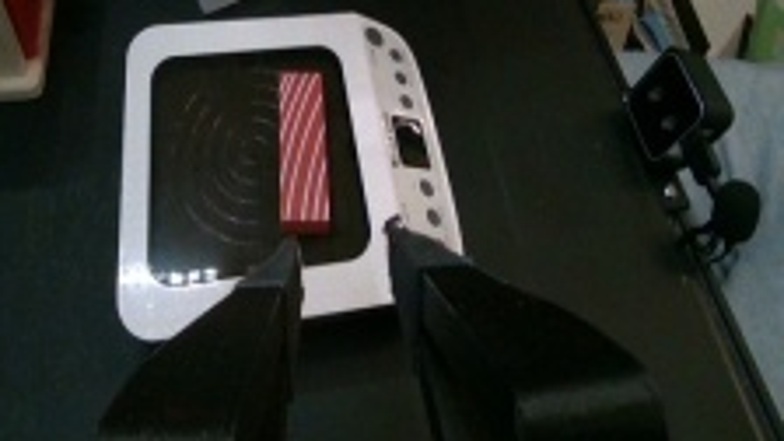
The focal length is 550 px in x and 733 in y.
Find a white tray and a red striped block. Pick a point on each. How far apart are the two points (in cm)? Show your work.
White tray: pixel (162, 246), depth ~ 27.0 cm
Red striped block: pixel (309, 141), depth ~ 29.6 cm
Difference in the image plane ~ 8.1 cm
Depth difference = 29.6 - 27.0 = 2.6 cm
Distance = sqrt(difference in the image plane**2 + depth difference**2) = sqrt(8.1**2 + 2.6**2) = 8.5 cm
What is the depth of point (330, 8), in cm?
38.9
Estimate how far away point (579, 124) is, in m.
0.367
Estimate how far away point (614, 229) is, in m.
0.332
